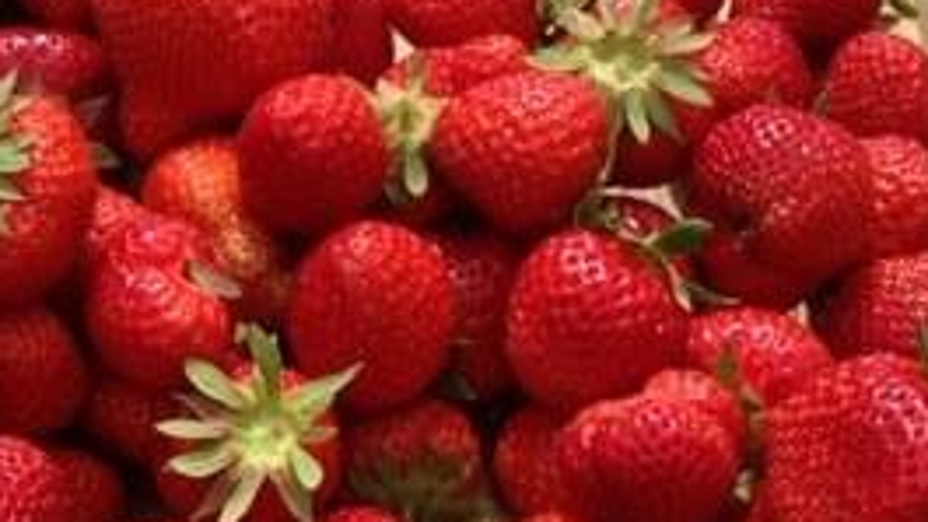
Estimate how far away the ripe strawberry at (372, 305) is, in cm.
44.1
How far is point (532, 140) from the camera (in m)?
0.454
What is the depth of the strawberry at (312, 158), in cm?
44.5
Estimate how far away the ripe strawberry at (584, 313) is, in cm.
44.2
